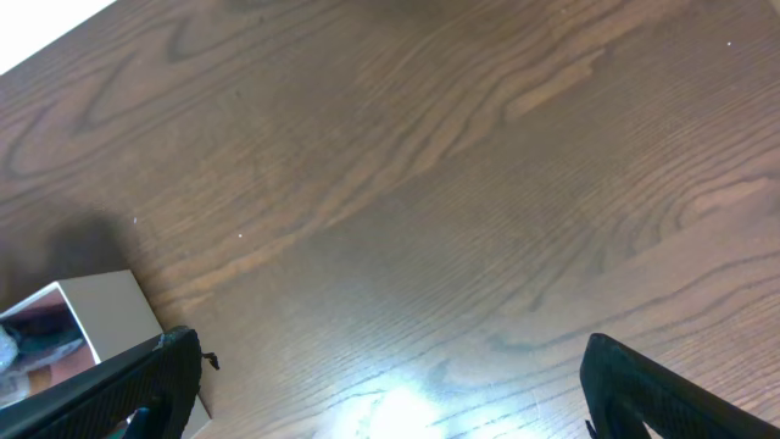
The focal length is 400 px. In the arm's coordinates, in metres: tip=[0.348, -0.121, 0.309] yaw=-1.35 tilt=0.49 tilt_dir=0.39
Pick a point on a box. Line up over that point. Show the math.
Box: at (104, 298)
Spot straight below the gripper: (415, 268)
Error right in the picture: about -0.303 m
Error up in the picture: about -0.029 m
Picture right, in the arm's axes = (cos(yaw), sin(yaw)) = (cos(-1.35), sin(-1.35)) = (0.219, -0.976)
Picture up, in the arm's axes = (-sin(yaw), cos(yaw)) = (0.976, 0.219)
Move = error right * picture right + error up * picture up = -0.303 * (0.219, -0.976) + (-0.029) * (0.976, 0.219) = (-0.095, 0.289) m
New position = tip + move = (0.348, -0.121) + (-0.095, 0.289) = (0.253, 0.168) m
Length of the move = sqrt((-0.095)^2 + 0.289^2) = 0.304 m
Lined up already (within 0.02 m)? 0.304 >= 0.02, so no
